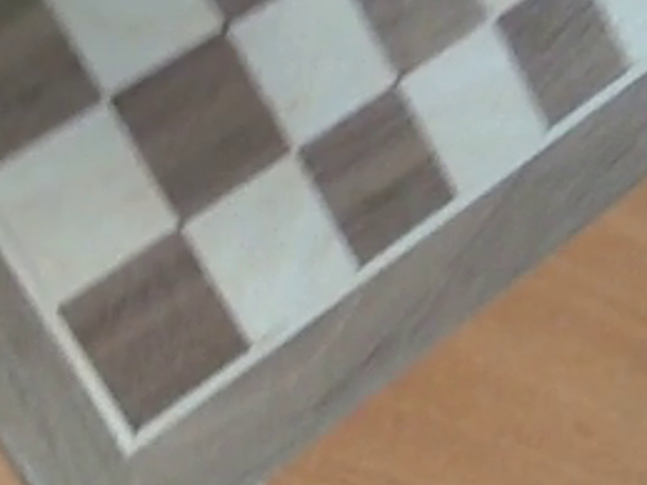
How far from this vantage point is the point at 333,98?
21.5 cm

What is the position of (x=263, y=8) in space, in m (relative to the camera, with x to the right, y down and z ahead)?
(-0.013, -0.049, 0.207)

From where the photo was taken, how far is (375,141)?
0.220 meters

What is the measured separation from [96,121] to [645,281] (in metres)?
0.172

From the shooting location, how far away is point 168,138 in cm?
19.7

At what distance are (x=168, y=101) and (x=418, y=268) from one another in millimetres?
69

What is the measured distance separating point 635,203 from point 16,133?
0.594ft

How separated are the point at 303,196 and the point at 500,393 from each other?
0.293ft

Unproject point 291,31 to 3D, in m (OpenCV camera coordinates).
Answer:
(-0.007, -0.045, 0.210)

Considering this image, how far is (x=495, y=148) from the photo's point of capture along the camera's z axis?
23.6cm

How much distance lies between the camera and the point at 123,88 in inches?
7.56

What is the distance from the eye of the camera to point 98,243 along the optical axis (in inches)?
7.46

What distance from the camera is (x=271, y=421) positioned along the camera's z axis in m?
0.207

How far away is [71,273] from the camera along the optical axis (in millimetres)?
186

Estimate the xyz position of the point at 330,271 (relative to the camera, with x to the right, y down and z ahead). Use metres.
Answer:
(0.001, 0.006, 0.215)

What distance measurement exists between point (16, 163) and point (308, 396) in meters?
0.079

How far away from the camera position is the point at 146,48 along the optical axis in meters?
0.194

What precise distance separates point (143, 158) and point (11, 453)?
64mm
